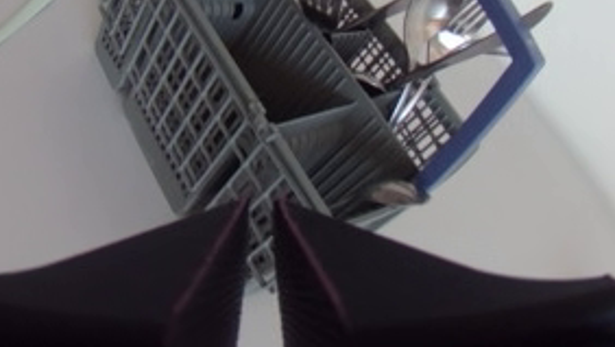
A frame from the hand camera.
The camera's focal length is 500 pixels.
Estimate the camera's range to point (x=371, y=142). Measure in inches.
Depth: 10.6 in.
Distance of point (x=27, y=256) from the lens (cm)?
Approximately 23.9 cm.
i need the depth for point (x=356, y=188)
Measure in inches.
Somewhere near 11.2 in.
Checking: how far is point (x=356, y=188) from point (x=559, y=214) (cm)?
Approximately 41.3 cm.
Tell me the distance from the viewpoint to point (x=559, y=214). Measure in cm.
About 57.2 cm.
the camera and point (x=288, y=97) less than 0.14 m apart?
No.
